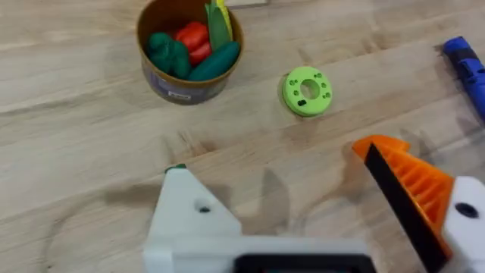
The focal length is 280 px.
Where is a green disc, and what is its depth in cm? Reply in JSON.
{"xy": [305, 78], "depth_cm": 47.8}
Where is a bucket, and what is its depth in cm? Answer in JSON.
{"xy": [167, 14], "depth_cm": 39.1}
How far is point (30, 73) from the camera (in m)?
0.389
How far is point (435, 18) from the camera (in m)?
0.629
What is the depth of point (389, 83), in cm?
54.9
